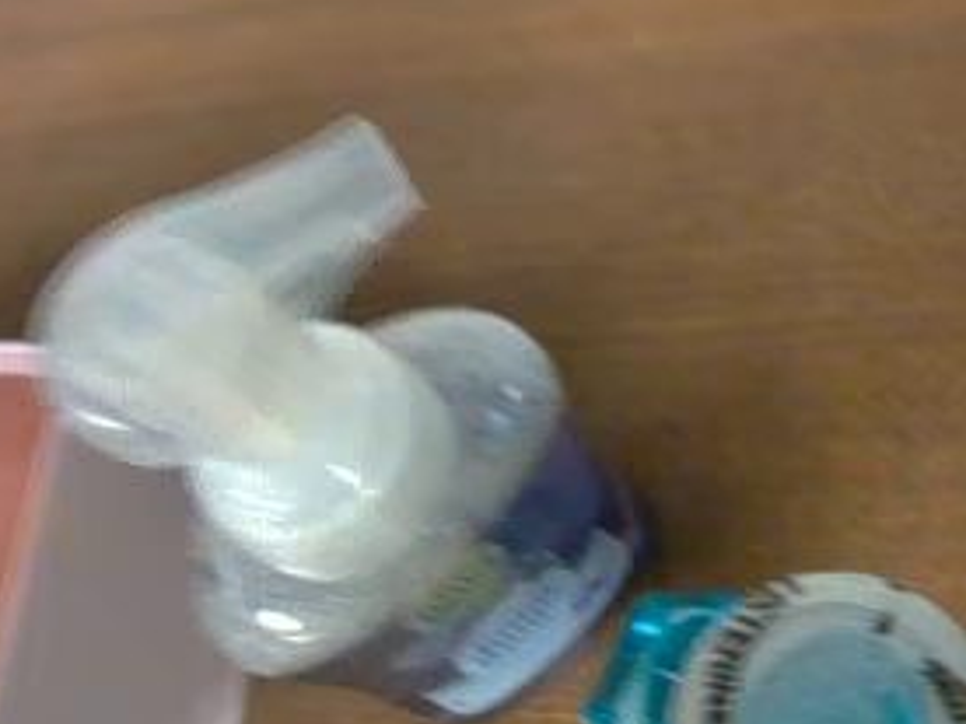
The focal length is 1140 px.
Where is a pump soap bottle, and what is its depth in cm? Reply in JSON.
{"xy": [418, 536], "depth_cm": 19.9}
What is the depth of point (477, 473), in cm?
20.7
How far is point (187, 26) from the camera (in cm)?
39.8
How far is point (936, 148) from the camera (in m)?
0.318
